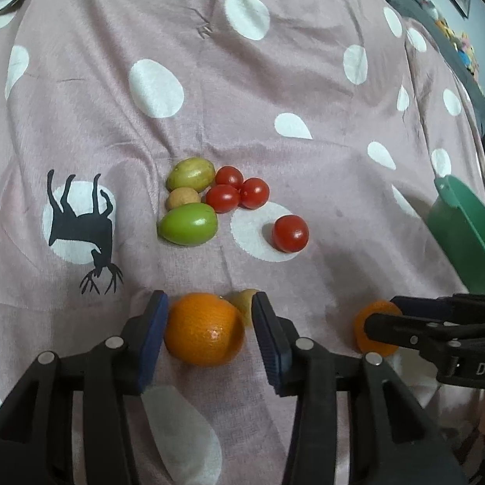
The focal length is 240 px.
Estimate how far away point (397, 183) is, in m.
0.29
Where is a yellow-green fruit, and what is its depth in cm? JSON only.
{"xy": [183, 195], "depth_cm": 19.6}
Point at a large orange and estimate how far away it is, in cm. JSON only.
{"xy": [204, 334], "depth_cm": 10.6}
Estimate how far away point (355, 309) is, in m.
0.16
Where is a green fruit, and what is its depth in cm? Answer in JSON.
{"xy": [189, 225], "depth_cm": 17.5}
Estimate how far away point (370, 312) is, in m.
0.13
